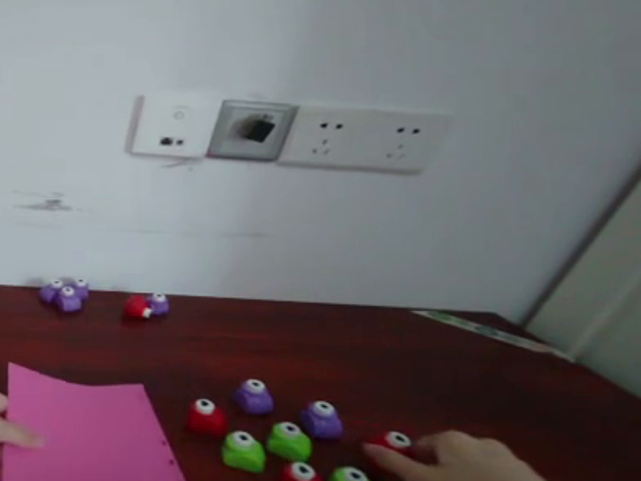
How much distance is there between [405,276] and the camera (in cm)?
82.1

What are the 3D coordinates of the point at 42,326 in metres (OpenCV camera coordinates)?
(-0.303, 0.142, 0.555)

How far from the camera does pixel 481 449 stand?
451mm

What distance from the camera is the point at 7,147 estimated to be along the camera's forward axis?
518 millimetres

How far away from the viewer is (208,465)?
43.6 cm

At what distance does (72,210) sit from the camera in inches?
22.86

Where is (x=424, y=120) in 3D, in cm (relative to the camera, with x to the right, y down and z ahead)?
(10.0, -17.7, 69.7)

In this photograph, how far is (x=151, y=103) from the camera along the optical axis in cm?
54.8

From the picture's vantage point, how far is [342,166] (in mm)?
698

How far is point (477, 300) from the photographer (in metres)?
0.894

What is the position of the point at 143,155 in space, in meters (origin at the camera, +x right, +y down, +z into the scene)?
(-0.182, -0.132, 0.578)

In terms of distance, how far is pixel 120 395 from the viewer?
0.460m
